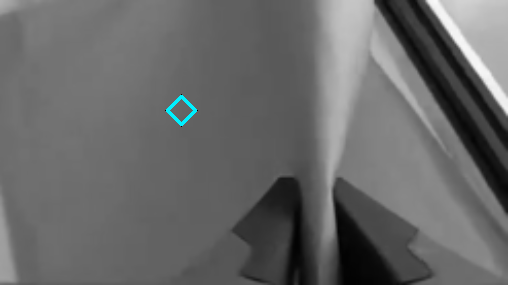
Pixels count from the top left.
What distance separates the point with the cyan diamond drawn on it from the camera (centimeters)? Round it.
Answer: About 25 centimeters.
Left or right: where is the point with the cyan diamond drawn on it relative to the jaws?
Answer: Left.
